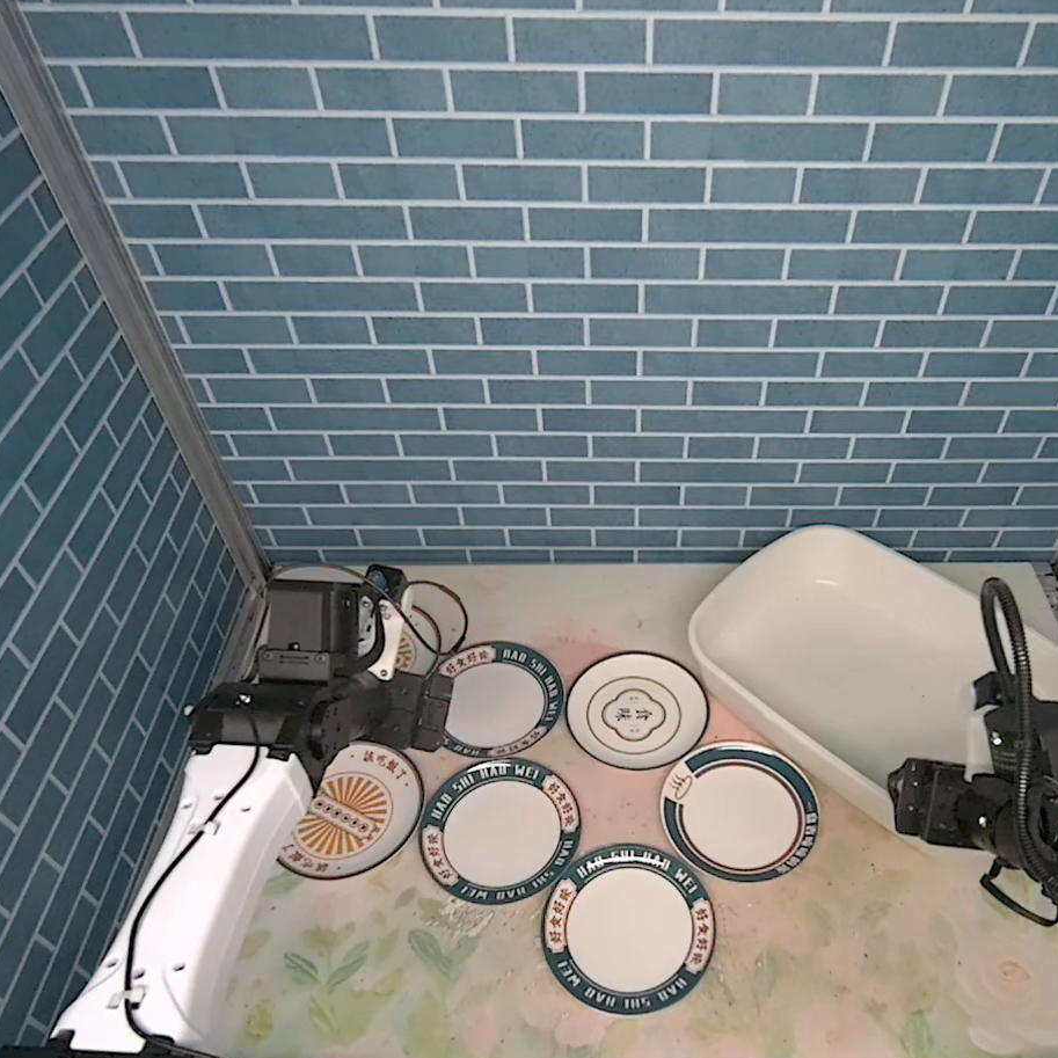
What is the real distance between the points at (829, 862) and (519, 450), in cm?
63.9
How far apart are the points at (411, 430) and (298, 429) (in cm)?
14.5
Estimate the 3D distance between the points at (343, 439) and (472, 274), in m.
0.295
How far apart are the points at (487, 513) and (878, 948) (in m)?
0.749
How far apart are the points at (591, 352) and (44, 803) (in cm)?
74.4
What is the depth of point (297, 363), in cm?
102.0
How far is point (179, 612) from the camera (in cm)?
106.9
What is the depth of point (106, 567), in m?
0.919
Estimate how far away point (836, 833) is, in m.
0.966
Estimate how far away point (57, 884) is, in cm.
83.8
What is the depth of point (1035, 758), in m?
0.575
